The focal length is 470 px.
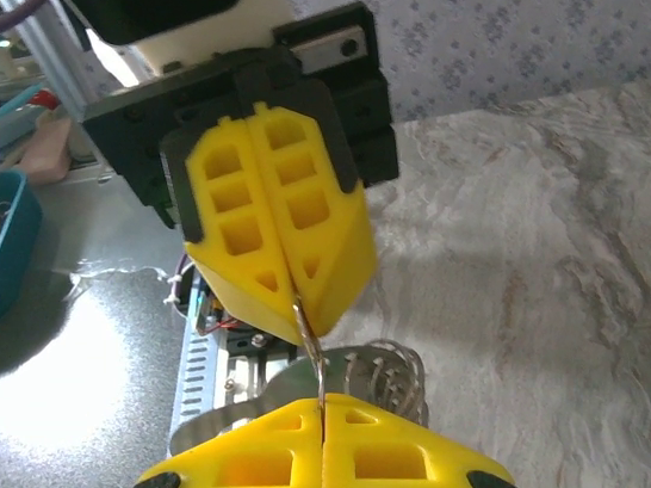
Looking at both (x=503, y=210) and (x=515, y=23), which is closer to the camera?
(x=503, y=210)

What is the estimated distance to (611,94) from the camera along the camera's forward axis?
66.1 centimetres

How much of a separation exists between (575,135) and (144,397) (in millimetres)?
603

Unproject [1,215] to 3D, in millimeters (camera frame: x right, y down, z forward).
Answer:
(-468, -42, 659)

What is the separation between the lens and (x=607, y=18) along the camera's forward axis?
0.668 metres

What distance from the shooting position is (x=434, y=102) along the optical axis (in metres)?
0.737

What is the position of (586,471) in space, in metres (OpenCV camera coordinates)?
(0.192, 0.168, 0.343)

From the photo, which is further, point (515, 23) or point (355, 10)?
point (515, 23)

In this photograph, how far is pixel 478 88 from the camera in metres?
0.728

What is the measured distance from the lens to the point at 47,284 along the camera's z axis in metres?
0.563

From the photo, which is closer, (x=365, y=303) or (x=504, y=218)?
(x=365, y=303)

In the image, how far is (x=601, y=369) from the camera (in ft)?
1.292

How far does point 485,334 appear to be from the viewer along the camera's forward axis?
1.420 ft

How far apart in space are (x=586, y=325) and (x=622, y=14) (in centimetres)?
50.5

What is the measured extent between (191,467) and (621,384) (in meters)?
0.419

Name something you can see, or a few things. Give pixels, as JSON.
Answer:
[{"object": "keyring", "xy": [311, 348]}]

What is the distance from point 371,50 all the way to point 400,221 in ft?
1.311

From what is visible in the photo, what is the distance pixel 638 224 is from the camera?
1.618 ft
